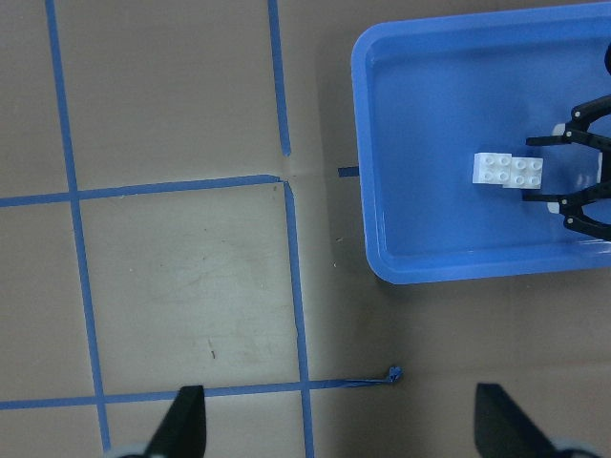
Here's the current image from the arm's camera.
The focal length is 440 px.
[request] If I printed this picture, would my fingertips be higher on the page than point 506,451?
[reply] yes
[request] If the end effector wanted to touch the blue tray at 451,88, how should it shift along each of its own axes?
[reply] right 13.8 centimeters, then up 17.4 centimeters, then forward 33.7 centimeters
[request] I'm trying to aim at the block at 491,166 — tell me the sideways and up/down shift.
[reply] right 17.6 centimeters, then up 9.0 centimeters
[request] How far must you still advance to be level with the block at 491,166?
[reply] 31.5 centimeters
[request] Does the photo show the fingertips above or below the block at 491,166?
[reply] below
